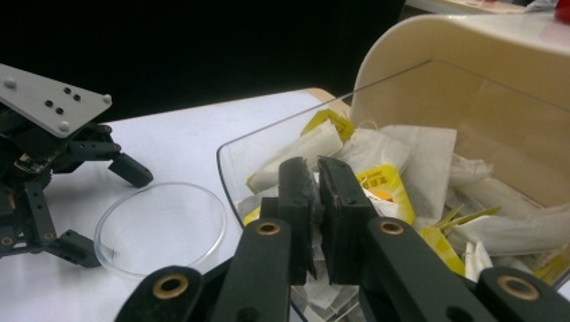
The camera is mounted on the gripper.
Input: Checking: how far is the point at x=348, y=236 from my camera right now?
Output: ~3.1 in
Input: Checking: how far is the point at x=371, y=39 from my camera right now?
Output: ~50.9 in
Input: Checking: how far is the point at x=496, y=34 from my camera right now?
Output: ~4.5 in
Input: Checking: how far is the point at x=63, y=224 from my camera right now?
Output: ~10.5 in
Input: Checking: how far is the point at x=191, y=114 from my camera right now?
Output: ~17.6 in
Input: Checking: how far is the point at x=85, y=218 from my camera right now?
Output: ~10.9 in
